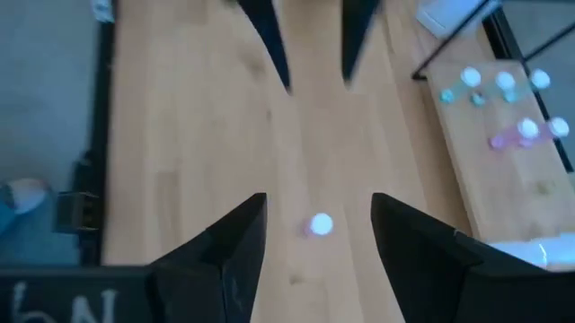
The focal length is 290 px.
Does the small bottle at pixel (517,135) lie on the left-hand or right-hand side of the gripper?

It's right for the small bottle at pixel (517,135).

Does the whitish cap at pixel (470,74) lie on the left-hand or right-hand side of the gripper?

It's right for the whitish cap at pixel (470,74).

Distance from the jaw tips to the small bottle at pixel (517,135) along the approach axis? No need to be exact.

About 31 centimetres.

Would the whitish cap at pixel (470,74) remain out ahead of the end effector after it moves 20 centimetres forward?

yes

For the whitish cap at pixel (470,74), give the up-or-down offset from the gripper's boresight in the wrist image. No need to be exact.

Jog 2 centimetres up.

